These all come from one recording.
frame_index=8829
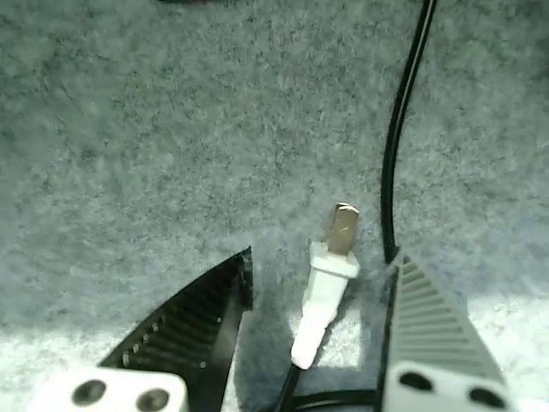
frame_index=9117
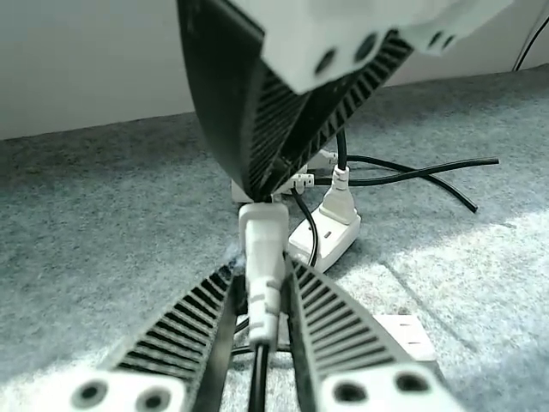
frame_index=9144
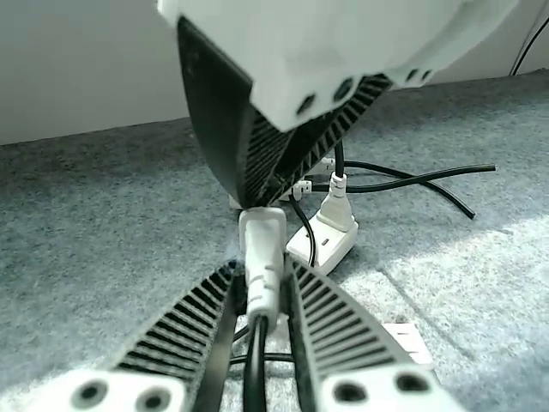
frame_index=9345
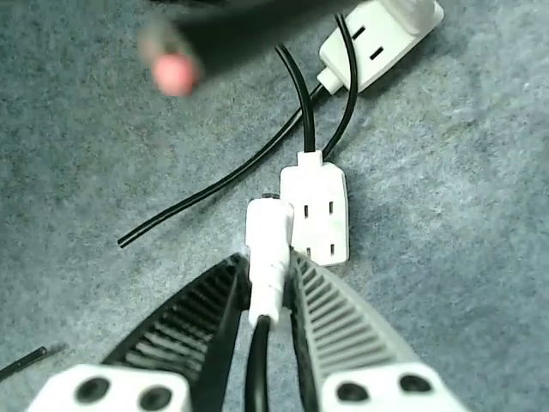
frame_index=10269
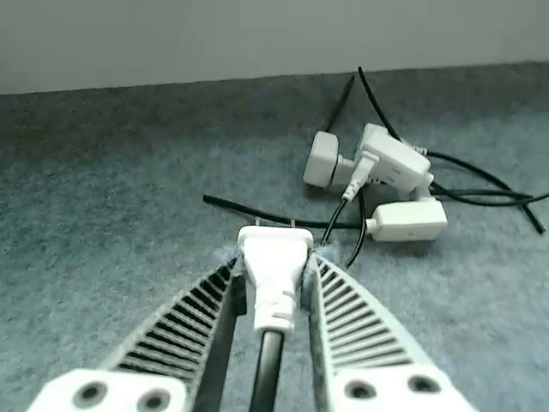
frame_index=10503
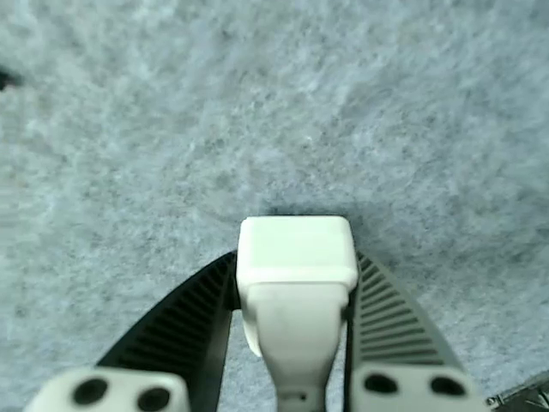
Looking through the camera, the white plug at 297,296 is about 10 cm away.
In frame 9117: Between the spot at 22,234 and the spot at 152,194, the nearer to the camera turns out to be the spot at 22,234.
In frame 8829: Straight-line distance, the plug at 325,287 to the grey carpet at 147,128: 8 cm.
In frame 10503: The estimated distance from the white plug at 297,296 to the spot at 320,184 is 3 cm.
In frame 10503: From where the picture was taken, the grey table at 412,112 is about 9 cm away.
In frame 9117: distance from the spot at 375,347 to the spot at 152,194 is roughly 29 cm
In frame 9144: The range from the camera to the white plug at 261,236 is 12 cm.
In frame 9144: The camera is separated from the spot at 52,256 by 29 cm.
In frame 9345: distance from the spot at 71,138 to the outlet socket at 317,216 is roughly 14 cm
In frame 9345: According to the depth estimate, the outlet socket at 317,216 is 19 cm from the camera.
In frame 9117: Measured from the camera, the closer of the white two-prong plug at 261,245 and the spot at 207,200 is the white two-prong plug at 261,245.
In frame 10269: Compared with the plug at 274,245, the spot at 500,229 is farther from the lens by 18 cm.
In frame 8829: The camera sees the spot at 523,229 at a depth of 13 cm.
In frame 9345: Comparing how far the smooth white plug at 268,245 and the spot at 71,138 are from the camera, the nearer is the smooth white plug at 268,245.
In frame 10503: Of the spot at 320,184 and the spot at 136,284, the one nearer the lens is the spot at 320,184.
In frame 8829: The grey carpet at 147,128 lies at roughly 13 cm from the camera.
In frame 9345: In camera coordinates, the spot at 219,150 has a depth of 20 cm.
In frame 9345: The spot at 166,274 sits 22 cm from the camera.
